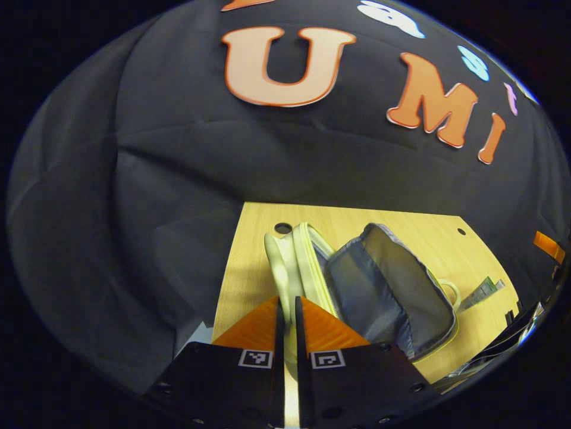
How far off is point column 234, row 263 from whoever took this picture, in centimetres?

~41.1 centimetres

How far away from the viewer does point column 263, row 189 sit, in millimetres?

~617 millimetres

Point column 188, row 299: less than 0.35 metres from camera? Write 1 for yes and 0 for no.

0

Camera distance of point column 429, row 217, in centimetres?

~69.1 centimetres

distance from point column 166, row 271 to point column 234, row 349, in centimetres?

~68.7 centimetres

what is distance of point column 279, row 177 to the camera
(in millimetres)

~587 millimetres

